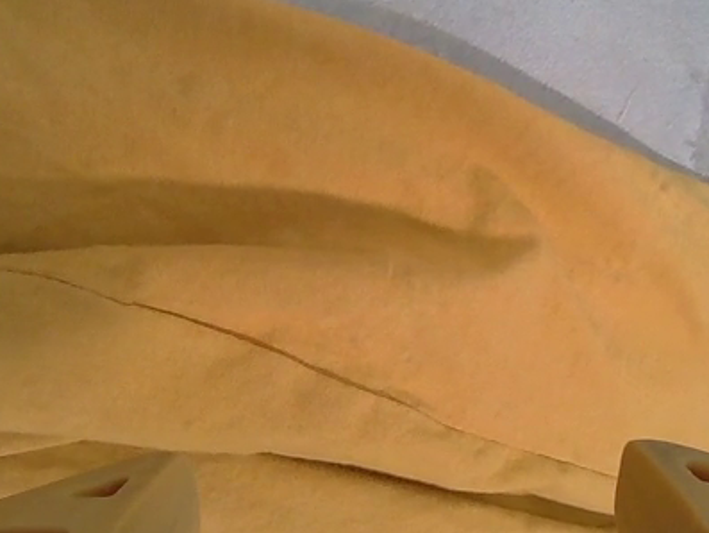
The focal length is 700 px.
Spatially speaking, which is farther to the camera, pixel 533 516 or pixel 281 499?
pixel 533 516

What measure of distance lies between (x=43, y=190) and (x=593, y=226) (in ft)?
0.461

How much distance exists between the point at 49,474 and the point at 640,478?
109 millimetres

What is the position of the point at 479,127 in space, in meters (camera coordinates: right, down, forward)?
(0.031, -0.035, 0.172)

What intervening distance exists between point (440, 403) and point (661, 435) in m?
0.097

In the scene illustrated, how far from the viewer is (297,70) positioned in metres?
0.152

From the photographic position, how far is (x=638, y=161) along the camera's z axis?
20.4 centimetres

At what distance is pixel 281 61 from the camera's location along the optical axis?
0.150m

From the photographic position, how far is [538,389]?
7.45 inches

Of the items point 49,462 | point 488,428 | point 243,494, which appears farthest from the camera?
point 488,428

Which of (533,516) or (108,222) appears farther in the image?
(533,516)

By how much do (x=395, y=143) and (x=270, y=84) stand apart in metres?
0.033

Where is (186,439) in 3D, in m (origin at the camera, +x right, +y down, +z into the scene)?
(-0.033, 0.034, 0.143)

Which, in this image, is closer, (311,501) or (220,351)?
(220,351)

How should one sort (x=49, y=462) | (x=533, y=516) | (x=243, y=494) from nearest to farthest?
(x=49, y=462) → (x=243, y=494) → (x=533, y=516)

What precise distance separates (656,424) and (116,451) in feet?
0.539

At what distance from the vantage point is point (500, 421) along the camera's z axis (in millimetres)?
184

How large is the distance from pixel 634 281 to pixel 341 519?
0.364ft

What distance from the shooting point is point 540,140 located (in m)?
0.180

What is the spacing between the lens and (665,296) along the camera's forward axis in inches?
8.47

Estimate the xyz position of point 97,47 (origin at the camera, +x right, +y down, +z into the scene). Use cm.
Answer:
(-5.0, -4.3, 13.6)

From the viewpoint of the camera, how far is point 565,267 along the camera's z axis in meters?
0.190

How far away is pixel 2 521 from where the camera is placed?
0.252 feet
